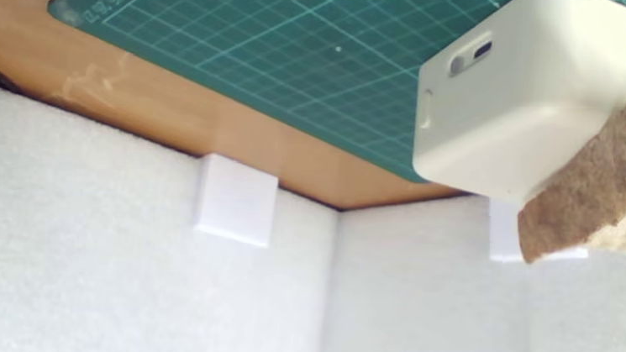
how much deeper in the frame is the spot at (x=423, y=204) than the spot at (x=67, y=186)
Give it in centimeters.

9.0 cm

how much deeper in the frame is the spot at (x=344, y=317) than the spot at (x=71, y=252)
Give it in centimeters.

12.9 cm

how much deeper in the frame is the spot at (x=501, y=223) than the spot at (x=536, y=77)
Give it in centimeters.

23.8 cm

